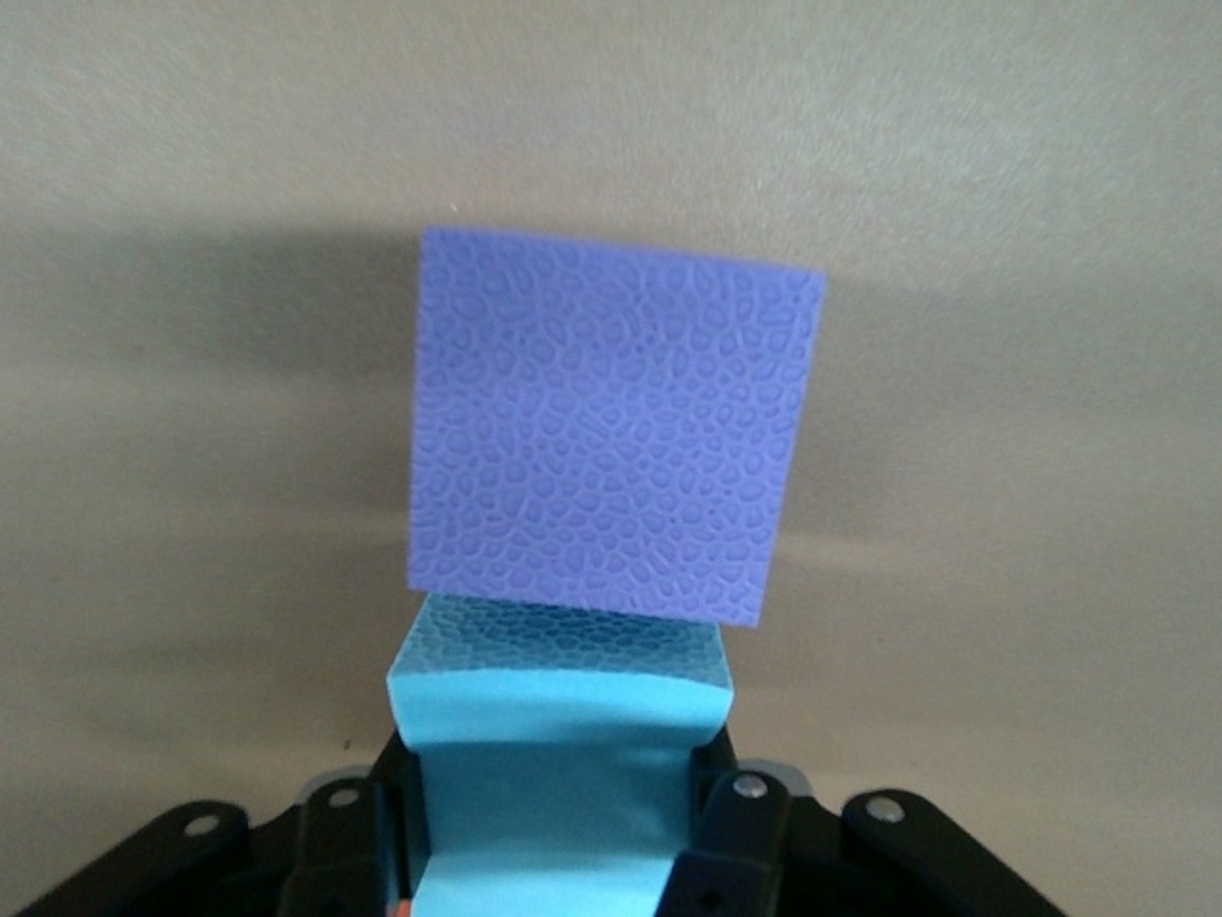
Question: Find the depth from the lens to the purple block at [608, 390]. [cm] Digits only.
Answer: 11.2

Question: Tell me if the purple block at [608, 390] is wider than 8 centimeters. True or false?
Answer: false

